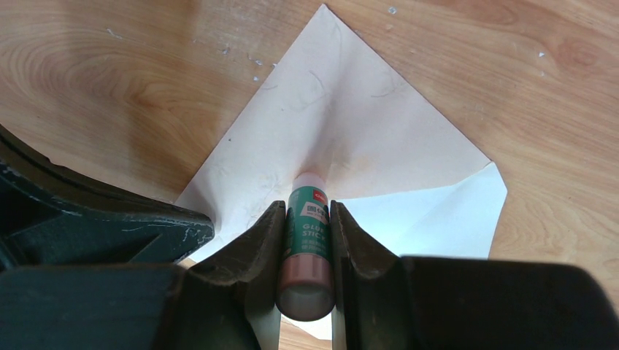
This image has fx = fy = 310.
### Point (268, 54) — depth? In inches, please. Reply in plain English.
I'd say 5.7 inches.

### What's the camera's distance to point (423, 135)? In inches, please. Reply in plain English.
Depth: 6.1 inches.

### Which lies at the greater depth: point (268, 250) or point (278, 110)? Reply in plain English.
Point (278, 110) is further away.

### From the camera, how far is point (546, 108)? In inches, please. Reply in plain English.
5.8 inches or so.

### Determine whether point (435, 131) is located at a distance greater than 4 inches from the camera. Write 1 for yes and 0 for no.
1

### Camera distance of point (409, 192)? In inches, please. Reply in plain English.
I'd estimate 6.6 inches.

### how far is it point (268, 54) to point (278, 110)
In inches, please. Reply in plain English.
approx 1.0 inches

